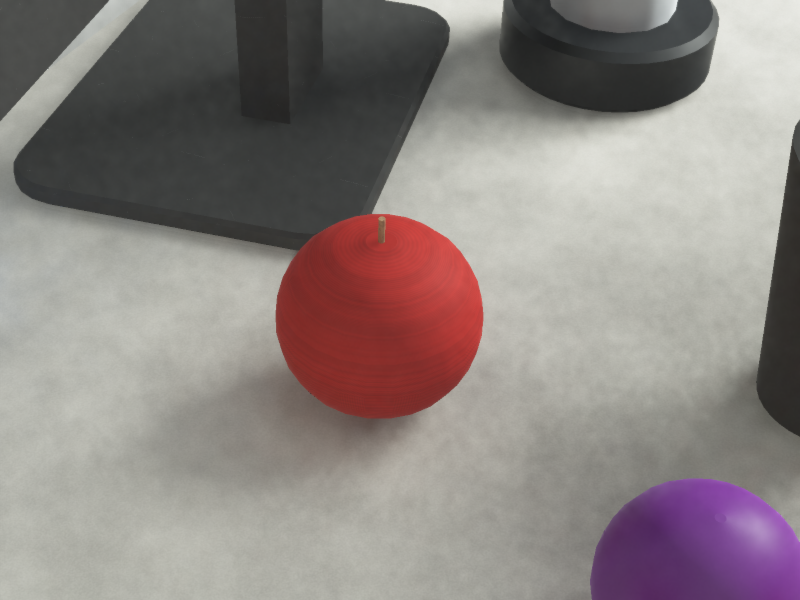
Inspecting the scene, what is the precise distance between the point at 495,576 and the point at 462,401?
0.273 ft

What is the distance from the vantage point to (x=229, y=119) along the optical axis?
623 millimetres

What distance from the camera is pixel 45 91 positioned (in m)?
0.655

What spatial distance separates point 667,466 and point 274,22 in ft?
0.889

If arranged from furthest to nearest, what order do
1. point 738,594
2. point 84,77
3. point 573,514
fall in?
point 84,77 > point 573,514 > point 738,594

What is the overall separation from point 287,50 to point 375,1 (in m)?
0.139

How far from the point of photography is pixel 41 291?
0.538 m

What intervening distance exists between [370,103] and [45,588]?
306 mm

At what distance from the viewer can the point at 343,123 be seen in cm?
62.3

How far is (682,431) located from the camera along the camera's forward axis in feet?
1.602

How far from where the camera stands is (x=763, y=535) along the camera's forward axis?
0.370m

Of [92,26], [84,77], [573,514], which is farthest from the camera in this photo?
[92,26]

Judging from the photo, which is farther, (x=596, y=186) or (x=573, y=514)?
(x=596, y=186)

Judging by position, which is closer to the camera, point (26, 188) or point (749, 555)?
point (749, 555)

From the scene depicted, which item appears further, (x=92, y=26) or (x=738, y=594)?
(x=92, y=26)

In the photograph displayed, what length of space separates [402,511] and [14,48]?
0.670 feet

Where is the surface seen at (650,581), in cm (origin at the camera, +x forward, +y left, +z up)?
(36.8, -7.2, -8.1)

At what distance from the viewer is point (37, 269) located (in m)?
0.549

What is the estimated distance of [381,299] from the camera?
441 mm

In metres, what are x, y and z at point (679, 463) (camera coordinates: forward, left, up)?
(0.476, -0.104, -0.061)

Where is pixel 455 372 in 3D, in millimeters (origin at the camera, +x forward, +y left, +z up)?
(461, -20, -26)

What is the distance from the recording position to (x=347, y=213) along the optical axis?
1.867 feet
